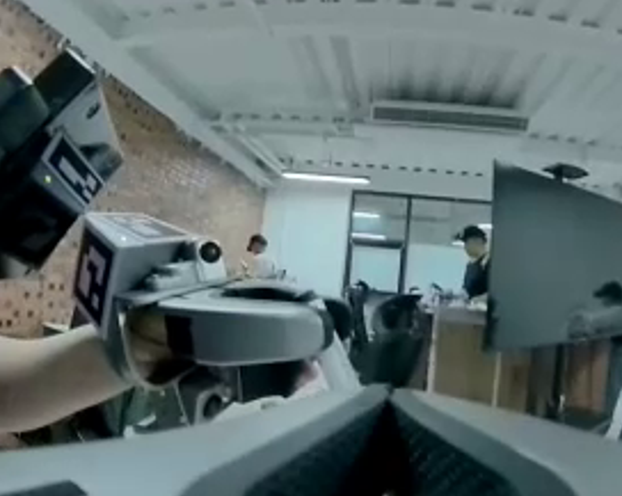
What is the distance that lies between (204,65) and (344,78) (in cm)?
129.7

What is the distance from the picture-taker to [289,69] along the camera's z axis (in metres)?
2.841

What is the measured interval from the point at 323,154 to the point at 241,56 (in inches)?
67.18

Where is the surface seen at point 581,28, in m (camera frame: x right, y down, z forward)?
(1.696, -1.418, 1.505)

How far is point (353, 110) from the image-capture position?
133.50 inches

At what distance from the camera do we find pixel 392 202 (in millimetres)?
4271

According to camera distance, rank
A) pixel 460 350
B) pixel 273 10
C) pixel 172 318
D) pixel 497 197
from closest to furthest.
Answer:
pixel 172 318, pixel 497 197, pixel 460 350, pixel 273 10

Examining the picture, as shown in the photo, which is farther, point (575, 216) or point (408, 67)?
point (408, 67)

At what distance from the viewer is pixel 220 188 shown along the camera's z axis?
438.6 cm

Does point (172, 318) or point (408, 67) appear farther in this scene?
point (408, 67)

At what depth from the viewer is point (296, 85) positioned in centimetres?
310.7

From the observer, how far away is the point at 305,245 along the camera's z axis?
458.8 centimetres

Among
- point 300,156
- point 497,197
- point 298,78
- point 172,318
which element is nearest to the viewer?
point 172,318

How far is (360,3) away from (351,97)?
1.270 m

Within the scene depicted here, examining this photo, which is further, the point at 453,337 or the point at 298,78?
the point at 298,78

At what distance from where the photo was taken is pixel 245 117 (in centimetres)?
379.4

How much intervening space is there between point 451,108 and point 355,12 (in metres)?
1.245

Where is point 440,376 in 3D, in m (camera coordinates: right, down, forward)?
(0.694, 0.733, 1.792)

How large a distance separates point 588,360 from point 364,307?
1.681m

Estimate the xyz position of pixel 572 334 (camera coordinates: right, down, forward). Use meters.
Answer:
(1.123, 0.418, 1.228)

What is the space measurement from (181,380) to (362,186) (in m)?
4.334

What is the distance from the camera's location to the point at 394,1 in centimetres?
180.9

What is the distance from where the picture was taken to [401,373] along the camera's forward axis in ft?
4.710
